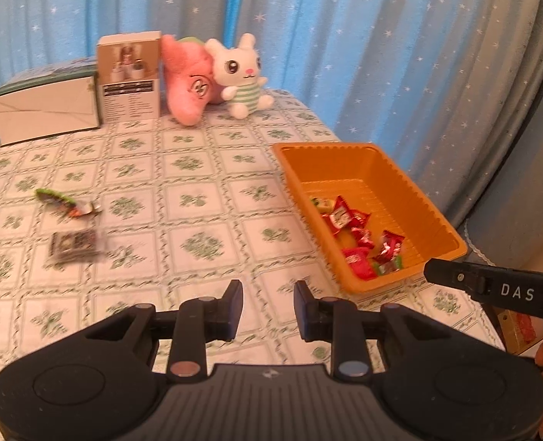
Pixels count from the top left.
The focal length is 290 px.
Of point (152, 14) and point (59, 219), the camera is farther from point (152, 14).
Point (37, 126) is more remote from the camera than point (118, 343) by 0.37 meters.
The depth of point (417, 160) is 1.11 meters.
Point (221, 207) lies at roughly 0.41 meters from the camera.
